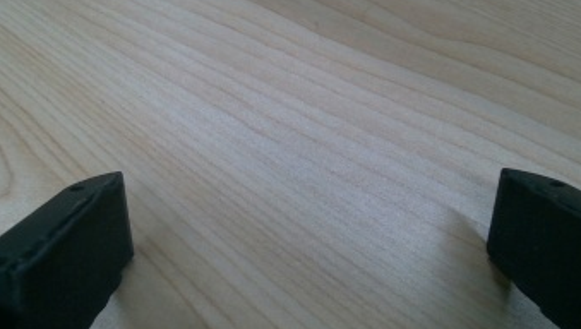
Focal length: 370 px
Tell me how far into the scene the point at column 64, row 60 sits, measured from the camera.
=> 123 mm
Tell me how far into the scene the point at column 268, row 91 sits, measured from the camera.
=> 121 mm
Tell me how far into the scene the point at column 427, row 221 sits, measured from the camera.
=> 104 mm
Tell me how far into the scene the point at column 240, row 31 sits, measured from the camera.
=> 132 mm
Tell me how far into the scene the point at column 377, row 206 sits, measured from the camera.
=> 106 mm
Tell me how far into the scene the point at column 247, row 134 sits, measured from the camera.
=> 114 mm
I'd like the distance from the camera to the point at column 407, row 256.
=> 100 mm
